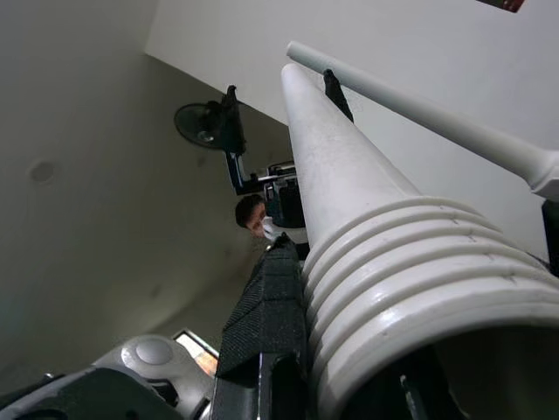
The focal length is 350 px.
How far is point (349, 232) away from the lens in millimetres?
76

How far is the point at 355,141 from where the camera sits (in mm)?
136

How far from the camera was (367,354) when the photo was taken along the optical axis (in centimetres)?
6.6

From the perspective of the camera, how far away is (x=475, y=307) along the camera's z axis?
2.51 inches

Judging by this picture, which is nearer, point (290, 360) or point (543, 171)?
point (290, 360)

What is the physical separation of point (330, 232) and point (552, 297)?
44 mm

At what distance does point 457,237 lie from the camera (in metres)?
0.08

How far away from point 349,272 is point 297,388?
25 mm

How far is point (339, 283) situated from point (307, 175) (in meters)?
0.06

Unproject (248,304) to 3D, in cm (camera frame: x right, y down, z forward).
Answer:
(-0.6, 2.2, 7.6)

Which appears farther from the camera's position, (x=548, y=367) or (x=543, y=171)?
(x=543, y=171)

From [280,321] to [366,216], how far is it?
29 mm

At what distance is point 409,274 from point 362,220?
0.048 ft

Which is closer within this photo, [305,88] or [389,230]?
[389,230]

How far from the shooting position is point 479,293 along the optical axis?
6.5cm

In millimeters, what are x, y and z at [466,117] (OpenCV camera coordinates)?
(186, -85, 346)

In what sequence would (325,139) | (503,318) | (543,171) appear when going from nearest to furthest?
(503,318)
(325,139)
(543,171)

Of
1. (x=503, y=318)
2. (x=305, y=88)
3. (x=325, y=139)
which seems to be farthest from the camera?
(x=305, y=88)

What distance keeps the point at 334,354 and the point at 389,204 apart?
0.03m

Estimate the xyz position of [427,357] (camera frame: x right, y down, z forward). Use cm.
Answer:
(2.9, 3.0, 6.8)

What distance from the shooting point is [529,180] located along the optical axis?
338 mm

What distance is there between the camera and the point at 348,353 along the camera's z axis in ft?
0.22

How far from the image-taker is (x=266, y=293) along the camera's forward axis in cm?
7.4
